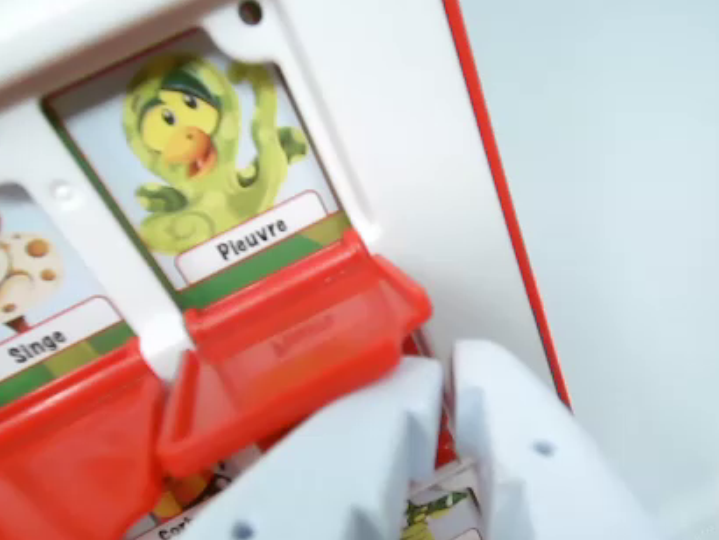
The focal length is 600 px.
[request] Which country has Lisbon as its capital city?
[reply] Lisbon is the capital of Portugal.
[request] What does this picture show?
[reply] It shows a white and red game board holding cartoon animal cards with French names, with pale gripper fingers close to one of the red flaps.
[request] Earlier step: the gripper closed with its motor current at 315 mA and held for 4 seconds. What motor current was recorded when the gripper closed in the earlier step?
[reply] 315 mA
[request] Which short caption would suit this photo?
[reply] A gripper reaches in beside the red flaps of a picture-card game.
[request] Work out how far the Pieuvre card seen at (207, 156) is from the camera's viewpoint.
[reply] approximately 7.9 centimeters
